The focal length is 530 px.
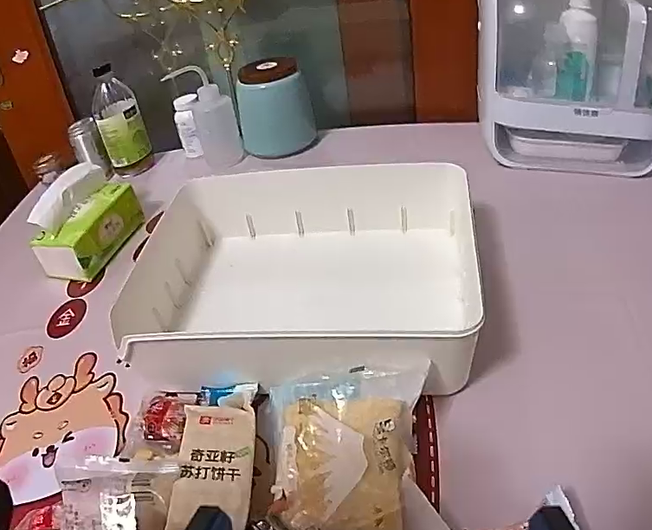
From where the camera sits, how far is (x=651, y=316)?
45.7 centimetres

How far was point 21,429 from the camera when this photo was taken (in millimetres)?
466

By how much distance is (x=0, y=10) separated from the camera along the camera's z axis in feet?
2.408

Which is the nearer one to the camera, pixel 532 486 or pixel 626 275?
pixel 532 486

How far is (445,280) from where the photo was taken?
20.93 inches

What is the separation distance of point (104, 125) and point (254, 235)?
0.363 m

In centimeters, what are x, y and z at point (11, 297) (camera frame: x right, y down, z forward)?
(-44.1, 2.3, 65.1)

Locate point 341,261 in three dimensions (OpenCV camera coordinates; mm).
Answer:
(17, -4, 578)

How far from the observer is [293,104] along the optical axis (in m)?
0.753

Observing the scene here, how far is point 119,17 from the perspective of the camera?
782 millimetres

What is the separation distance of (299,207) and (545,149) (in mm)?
336

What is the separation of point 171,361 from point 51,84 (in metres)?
0.679

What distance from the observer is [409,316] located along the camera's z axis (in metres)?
0.499

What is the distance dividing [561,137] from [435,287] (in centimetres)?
29.8

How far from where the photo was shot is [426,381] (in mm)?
408

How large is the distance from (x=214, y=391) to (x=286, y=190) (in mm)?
250

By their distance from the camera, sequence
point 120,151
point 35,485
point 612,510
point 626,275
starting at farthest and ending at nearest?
point 120,151
point 626,275
point 35,485
point 612,510

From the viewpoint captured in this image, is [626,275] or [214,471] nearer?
[214,471]

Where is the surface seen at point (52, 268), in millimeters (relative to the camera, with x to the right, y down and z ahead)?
(-365, -12, 644)

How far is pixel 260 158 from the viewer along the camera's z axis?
80.3 centimetres

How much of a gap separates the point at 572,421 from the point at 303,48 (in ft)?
2.260

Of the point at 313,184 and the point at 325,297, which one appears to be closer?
the point at 325,297

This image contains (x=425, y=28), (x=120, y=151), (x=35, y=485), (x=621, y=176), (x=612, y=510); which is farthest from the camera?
(x=120, y=151)
